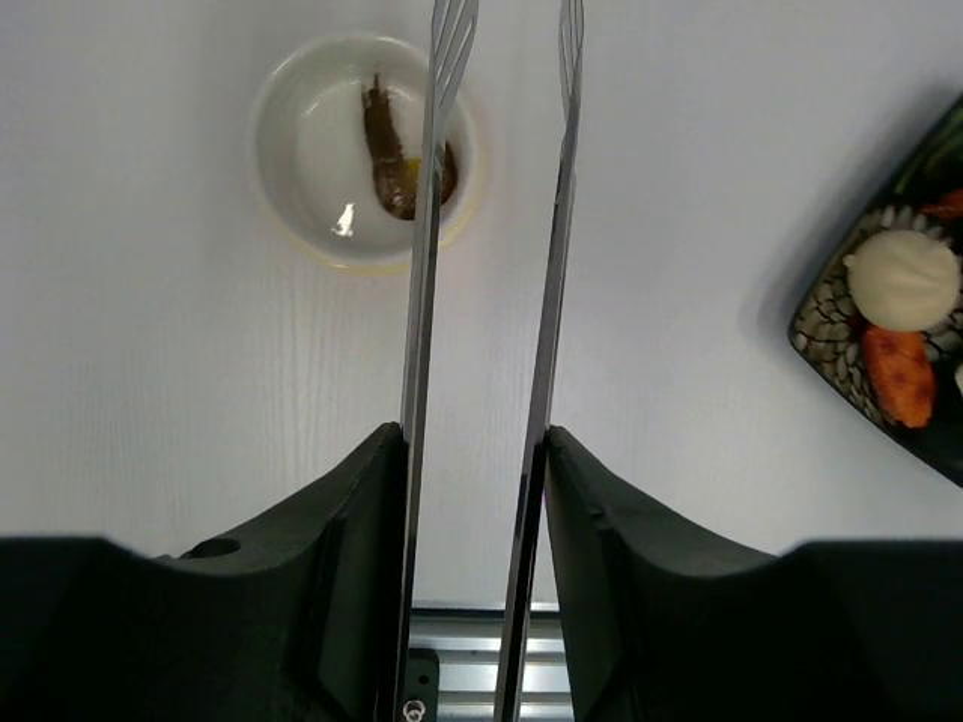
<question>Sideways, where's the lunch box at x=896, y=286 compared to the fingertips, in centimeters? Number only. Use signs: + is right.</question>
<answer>22.4</answer>
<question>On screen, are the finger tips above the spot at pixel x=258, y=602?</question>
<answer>yes</answer>
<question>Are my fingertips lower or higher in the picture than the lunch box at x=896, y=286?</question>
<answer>lower</answer>
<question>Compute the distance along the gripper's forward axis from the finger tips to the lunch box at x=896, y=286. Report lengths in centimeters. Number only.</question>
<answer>15.6</answer>
